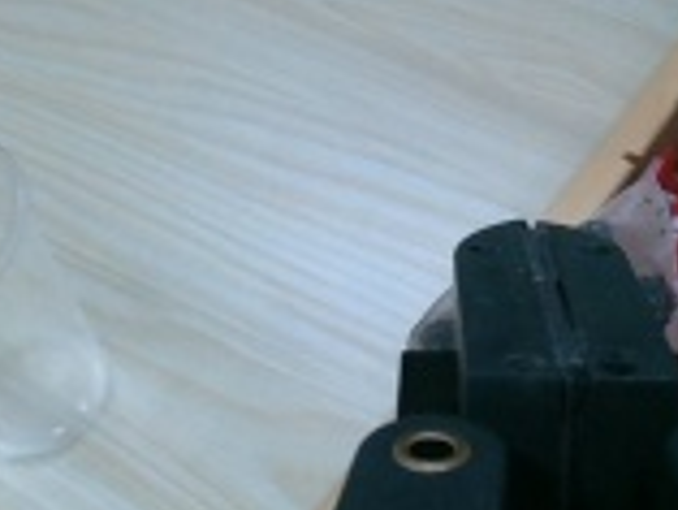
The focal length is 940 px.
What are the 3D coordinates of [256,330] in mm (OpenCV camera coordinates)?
(-27, 26, 331)

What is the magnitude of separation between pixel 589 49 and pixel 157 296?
0.201m

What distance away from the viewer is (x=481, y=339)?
3.44 inches

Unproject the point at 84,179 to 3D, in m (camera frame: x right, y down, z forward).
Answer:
(-0.099, -0.030, 0.383)

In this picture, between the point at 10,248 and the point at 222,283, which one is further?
the point at 222,283

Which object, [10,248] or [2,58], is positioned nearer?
[10,248]

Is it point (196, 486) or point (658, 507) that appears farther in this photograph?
point (196, 486)

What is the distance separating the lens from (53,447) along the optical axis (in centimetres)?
31.3

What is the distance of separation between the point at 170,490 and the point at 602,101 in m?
0.218

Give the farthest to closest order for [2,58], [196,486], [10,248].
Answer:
[2,58], [196,486], [10,248]

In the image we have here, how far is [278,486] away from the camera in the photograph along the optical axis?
297mm

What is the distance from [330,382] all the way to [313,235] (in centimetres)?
6.2

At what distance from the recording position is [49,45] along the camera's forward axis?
434 mm

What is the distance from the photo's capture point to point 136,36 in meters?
0.428

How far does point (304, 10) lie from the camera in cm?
42.3

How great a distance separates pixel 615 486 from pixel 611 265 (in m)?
0.037

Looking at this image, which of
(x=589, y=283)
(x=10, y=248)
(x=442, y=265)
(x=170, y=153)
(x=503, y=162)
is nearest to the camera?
(x=589, y=283)

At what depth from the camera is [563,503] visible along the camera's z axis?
3.21 inches

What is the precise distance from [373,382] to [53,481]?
105mm

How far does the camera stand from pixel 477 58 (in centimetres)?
39.1

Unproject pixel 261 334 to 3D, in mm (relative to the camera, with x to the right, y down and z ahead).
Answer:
(-26, 27, 330)

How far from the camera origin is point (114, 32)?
43.3 centimetres

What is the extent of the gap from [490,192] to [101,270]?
0.146 meters
